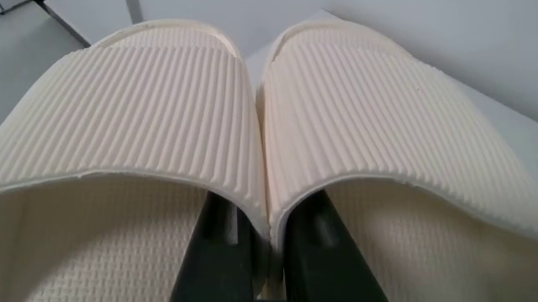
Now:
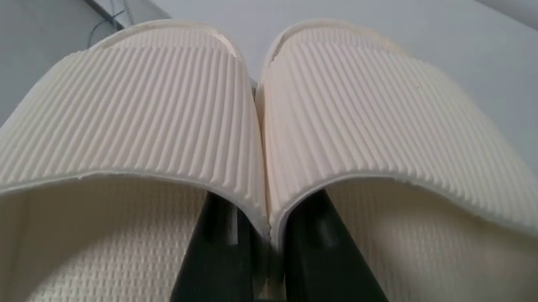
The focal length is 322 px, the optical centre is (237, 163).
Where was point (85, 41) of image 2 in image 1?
hidden
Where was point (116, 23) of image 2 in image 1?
hidden
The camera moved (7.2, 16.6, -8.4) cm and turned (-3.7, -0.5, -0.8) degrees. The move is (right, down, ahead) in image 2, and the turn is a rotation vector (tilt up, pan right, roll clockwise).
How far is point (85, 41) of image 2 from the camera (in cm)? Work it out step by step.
Match in image 1: hidden, so can't triangulate
Estimated depth: about 157.3 cm
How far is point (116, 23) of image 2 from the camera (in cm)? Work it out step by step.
Match in image 1: hidden, so can't triangulate
Estimated depth: about 131.2 cm
